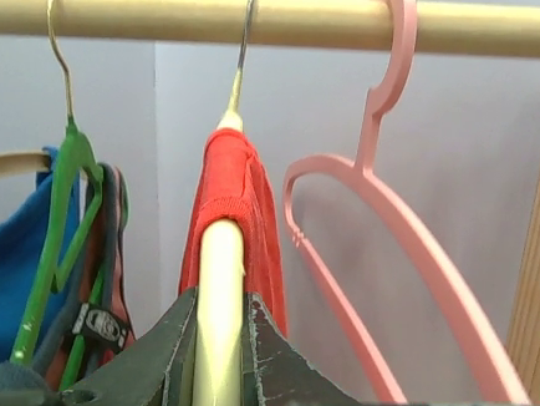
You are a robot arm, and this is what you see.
When you look at this picture and think about how far things are from the camera, which would you say is nearer, pixel (173, 350) or pixel (60, 13)?
[1] pixel (60, 13) [2] pixel (173, 350)
Answer:
2
What distance is pixel (152, 242) from the camera at?
[1] 707 mm [2] 419 mm
Answer:
1
am i right that pixel (110, 29) is further from camera than pixel (149, 92)
[1] Yes [2] No
Answer:
2
please estimate depth for pixel (436, 76)
[1] 282 mm [2] 458 mm
Answer:
2
What's the as-the-crow-flies distance from pixel (110, 29) to pixel (173, 350)?
[1] 468 mm [2] 49 mm [3] 104 mm [4] 221 mm
Answer:
4
Estimate the distance between the camera and pixel (368, 387).
[1] 560 mm [2] 342 mm [3] 916 mm
Answer:
1
need distance pixel (60, 13) to pixel (149, 92)
[1] 816 mm [2] 201 mm [3] 405 mm [4] 100 mm
Answer:
3
